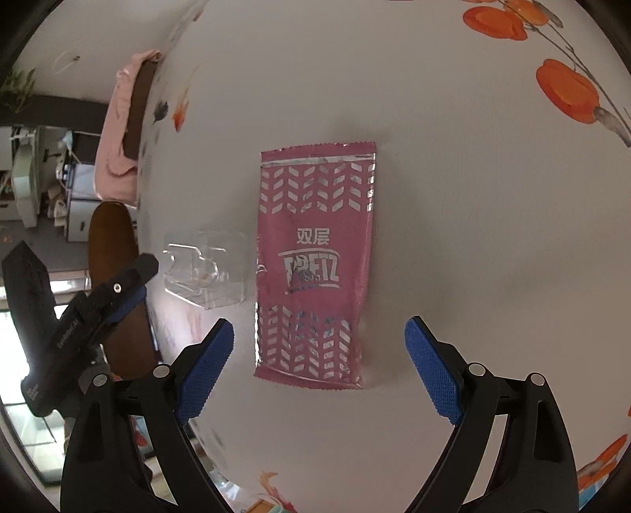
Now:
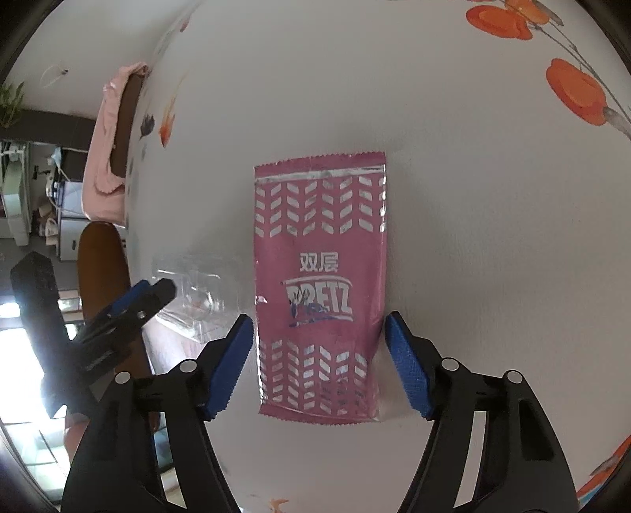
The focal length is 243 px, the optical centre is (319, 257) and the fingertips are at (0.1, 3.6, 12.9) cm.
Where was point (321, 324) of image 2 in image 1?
[312, 291]
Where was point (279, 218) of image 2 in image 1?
[280, 197]
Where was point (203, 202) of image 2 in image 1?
[214, 183]
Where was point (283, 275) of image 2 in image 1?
[282, 247]
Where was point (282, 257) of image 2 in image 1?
[282, 231]
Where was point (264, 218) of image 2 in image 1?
[268, 197]
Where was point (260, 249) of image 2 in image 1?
[262, 224]
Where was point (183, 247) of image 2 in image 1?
[193, 224]
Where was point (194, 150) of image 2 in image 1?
[207, 136]
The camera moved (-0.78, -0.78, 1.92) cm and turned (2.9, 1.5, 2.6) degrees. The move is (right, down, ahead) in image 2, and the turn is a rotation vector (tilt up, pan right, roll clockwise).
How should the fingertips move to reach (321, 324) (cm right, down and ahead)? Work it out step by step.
Match in image 1: (312, 291)
Lens distortion: too large to triangulate
Depth ≈ 12.6 cm
Right of the camera = (x − centre x) × depth / focal length = (321 − 319) × 12.6 / 243 = 0.1 cm
Down from the camera = (y − centre y) × depth / focal length = (324 − 257) × 12.6 / 243 = 3.5 cm
Offset = (right, down, depth) − fingertips = (0.1, 3.5, 12.6) − (0.1, 3.6, 12.9) = (0.0, -0.1, -0.3) cm
Would the fingertips close on that exact spot? yes
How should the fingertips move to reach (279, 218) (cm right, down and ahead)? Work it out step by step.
Match in image 1: (280, 197)
Lens distortion: small
Without the rotation = (280, 197) rotated by (-2.9, -1.5, -2.6) degrees = (272, 212)
Parallax in x = 272 − 279 = -7 px, too small to triangulate
Depth ≈ 13.7 cm
Right of the camera = (x − centre x) × depth / focal length = (279 − 319) × 13.7 / 243 = -2.3 cm
Down from the camera = (y − centre y) × depth / focal length = (218 − 257) × 13.7 / 243 = -2.2 cm
Offset = (right, down, depth) − fingertips = (-2.3, -2.2, 13.7) − (0.1, 3.6, 12.9) = (-2.4, -5.8, 0.8) cm
Would the fingertips close on that exact spot? no
